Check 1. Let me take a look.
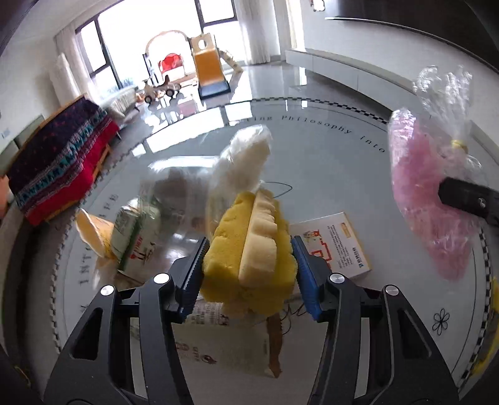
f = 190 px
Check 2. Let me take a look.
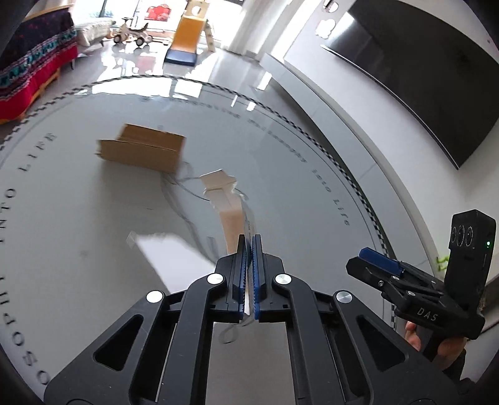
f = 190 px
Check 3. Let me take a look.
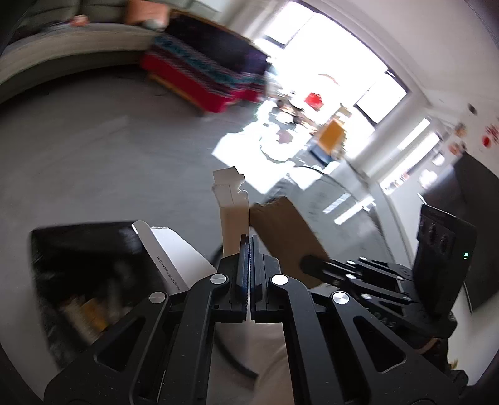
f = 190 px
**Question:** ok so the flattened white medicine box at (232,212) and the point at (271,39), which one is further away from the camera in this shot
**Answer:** My answer is the point at (271,39).

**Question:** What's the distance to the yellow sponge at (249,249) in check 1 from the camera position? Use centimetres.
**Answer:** About 9.7 cm from the camera.

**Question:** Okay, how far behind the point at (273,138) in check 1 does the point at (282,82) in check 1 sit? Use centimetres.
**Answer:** Roughly 157.4 cm.

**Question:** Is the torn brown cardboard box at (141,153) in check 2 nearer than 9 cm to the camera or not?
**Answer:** No.

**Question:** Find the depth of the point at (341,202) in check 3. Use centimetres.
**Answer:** I'd estimate 65.0 cm.

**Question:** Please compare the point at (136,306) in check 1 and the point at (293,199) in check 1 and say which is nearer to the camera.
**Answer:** The point at (136,306) in check 1 is the nearer one.

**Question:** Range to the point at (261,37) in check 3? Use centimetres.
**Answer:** Roughly 269.3 cm from the viewpoint.

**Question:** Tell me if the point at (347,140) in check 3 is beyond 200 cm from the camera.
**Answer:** Yes.

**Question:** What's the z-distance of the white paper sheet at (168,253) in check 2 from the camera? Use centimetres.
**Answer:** Somewhere near 16.3 cm.

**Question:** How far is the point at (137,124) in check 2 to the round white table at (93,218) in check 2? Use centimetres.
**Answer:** Estimated: 16.3 cm.

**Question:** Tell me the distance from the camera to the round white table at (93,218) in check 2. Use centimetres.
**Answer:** About 14.0 cm.

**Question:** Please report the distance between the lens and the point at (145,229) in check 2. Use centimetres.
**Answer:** Maybe 16.4 cm.

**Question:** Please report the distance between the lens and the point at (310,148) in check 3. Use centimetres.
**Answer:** Roughly 242.5 cm.

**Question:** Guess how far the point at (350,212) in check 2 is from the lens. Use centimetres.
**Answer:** 34.3 cm, roughly.

